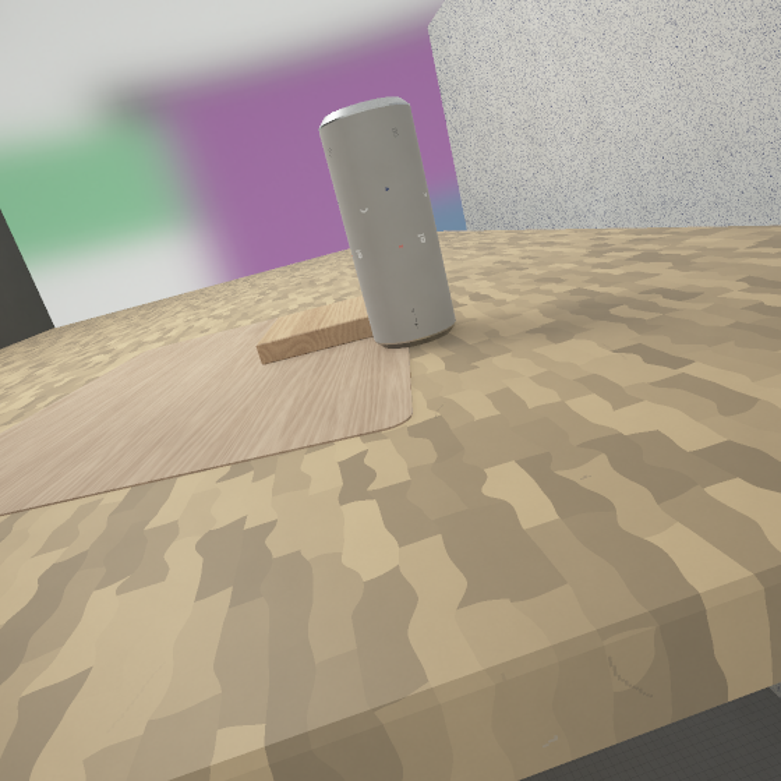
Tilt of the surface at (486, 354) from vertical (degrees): 90 deg
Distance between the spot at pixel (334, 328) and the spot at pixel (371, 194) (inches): 4.2 in
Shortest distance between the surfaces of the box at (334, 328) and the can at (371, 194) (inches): 0.5 in
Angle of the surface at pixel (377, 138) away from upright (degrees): 0 deg
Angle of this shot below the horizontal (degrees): 18 deg
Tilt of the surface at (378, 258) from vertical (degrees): 0 deg
